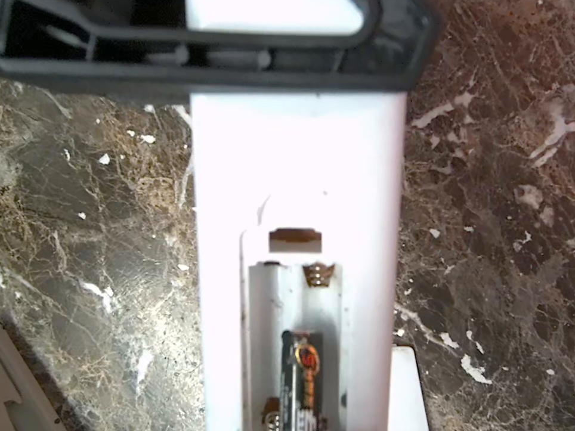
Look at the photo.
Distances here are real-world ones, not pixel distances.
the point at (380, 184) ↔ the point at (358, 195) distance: 5 millimeters
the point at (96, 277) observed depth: 256 millimeters
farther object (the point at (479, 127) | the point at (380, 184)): the point at (479, 127)
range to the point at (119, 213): 259 millimeters
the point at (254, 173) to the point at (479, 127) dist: 201 millimeters
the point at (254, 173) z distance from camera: 90 millimeters
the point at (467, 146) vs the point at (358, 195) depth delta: 154 millimeters
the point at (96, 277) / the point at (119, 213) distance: 41 millimeters
